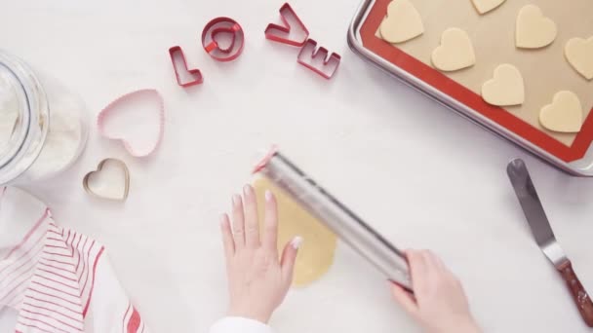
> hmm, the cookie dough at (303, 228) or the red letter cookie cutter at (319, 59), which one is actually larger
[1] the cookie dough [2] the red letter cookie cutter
[1] the cookie dough
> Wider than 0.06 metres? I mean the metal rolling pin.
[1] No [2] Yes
[1] No
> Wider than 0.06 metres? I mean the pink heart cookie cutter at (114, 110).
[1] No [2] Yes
[2] Yes
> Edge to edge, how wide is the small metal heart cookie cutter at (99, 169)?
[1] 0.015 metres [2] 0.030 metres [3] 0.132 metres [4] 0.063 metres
[4] 0.063 metres
